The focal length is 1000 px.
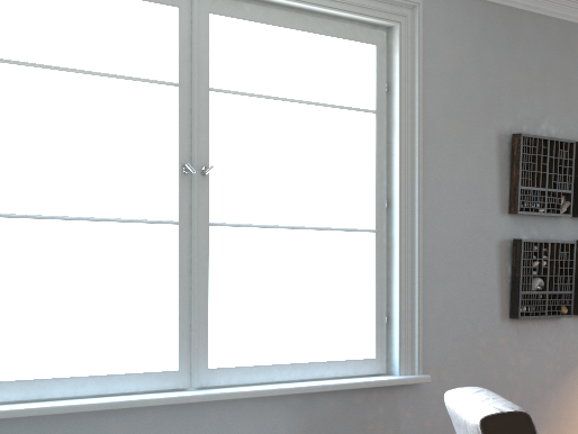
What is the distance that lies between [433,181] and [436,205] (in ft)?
0.38

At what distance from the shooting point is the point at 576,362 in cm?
568

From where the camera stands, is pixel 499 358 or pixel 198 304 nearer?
pixel 198 304

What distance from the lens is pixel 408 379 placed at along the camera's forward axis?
470 centimetres

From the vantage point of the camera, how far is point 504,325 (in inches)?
208

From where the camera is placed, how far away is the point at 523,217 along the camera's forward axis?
5.42 m

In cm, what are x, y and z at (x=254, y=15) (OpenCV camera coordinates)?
(-15, -86, 433)

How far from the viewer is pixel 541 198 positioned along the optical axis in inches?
214

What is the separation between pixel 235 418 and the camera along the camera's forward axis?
4108mm

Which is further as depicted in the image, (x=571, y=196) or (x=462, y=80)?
(x=571, y=196)

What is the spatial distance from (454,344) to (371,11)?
166cm

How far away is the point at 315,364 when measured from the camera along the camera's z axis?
14.6 ft

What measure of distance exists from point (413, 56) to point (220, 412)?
1958mm

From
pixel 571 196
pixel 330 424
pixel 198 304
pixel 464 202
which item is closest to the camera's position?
pixel 198 304

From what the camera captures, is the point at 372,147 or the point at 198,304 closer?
the point at 198,304

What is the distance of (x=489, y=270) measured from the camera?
5.22 m

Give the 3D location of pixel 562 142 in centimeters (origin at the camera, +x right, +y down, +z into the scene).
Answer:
(145, -39, 555)

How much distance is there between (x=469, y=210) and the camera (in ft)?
16.9

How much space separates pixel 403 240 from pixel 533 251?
91 cm

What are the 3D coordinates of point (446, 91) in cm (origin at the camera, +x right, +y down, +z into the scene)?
(77, -61, 506)

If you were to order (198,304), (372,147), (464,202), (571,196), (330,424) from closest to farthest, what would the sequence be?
(198,304) → (330,424) → (372,147) → (464,202) → (571,196)

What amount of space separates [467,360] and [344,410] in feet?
2.84

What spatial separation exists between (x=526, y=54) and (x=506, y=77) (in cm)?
22
